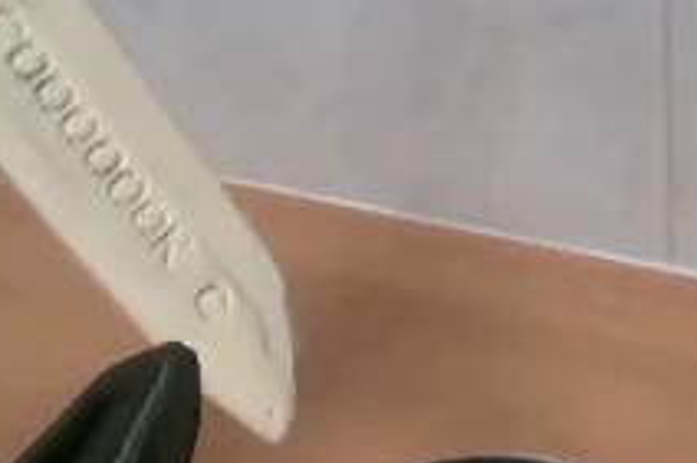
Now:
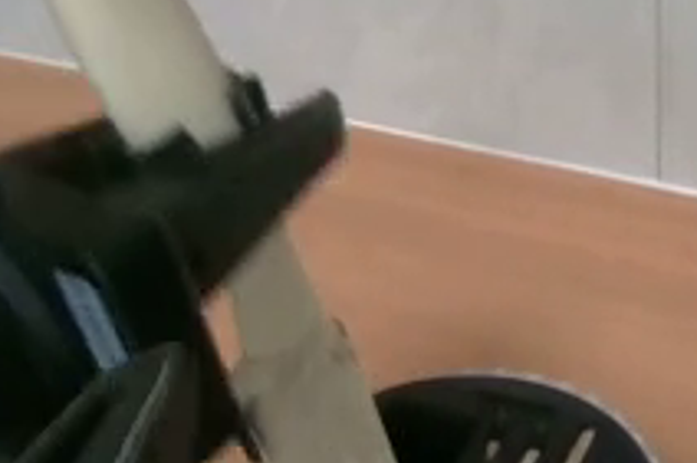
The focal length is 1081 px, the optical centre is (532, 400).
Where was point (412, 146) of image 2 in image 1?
[438, 225]
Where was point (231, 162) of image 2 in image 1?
moved
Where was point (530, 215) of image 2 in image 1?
[551, 293]
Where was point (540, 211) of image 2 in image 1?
[561, 289]
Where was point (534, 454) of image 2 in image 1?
out of view
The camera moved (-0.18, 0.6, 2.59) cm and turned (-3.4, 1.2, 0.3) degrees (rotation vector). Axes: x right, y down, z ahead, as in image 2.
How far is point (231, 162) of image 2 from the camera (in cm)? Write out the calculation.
Match in image 1: it moved, so can't triangulate
Estimated depth ≈ 24.1 cm
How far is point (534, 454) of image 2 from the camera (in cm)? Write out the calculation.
Match in image 1: out of view, so can't triangulate
Estimated depth ≈ 39.2 cm
